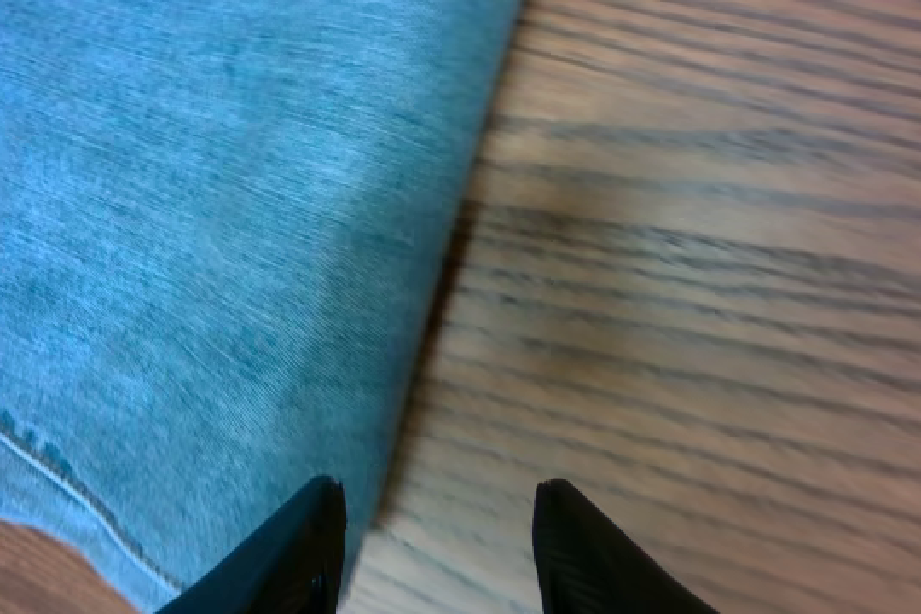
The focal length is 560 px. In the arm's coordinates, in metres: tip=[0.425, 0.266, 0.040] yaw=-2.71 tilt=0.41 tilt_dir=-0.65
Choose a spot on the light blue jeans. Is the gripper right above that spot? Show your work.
Light blue jeans: at (181, 162)
Where the gripper would land: (472, 431)
Gap right in the picture ≈ -0.081 m
Gap up in the picture ≈ 0.069 m
Picture right, in the arm's axes = (cos(yaw), sin(yaw)) = (cos(-2.71), sin(-2.71)) = (-0.908, -0.418)
Picture up, in the arm's axes = (-sin(yaw), cos(yaw)) = (0.418, -0.908)
Move = gap right × picture right + gap up × picture up = -0.081 × (-0.908, -0.418) + 0.069 × (0.418, -0.908) = (0.102, -0.029) m
Target = tip + move = (0.425, 0.266) + (0.102, -0.029) = (0.527, 0.237) m
Length of the move = √(0.102² + (-0.029)²) = 0.106 m
Lined up (within 0.02 m)? 0.106 ≥ 0.02, so no
